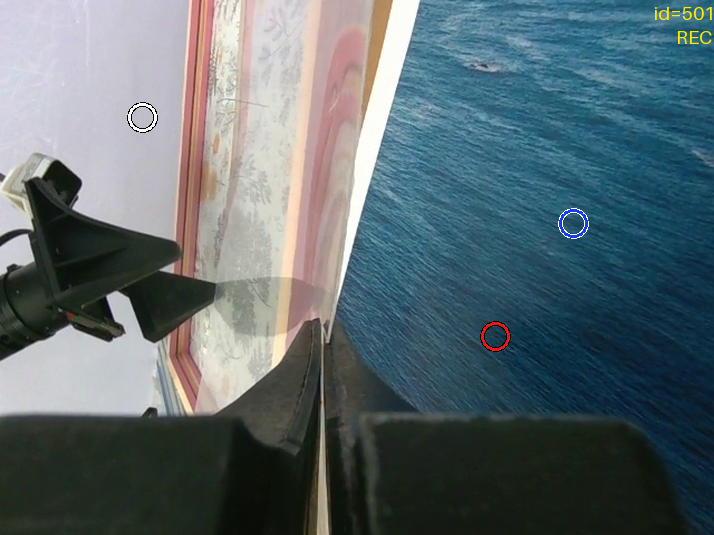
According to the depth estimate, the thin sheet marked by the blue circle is 11.9cm from the camera.
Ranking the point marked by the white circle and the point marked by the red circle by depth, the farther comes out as the point marked by the white circle.
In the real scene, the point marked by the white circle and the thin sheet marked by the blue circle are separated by 59.0cm, point to point.
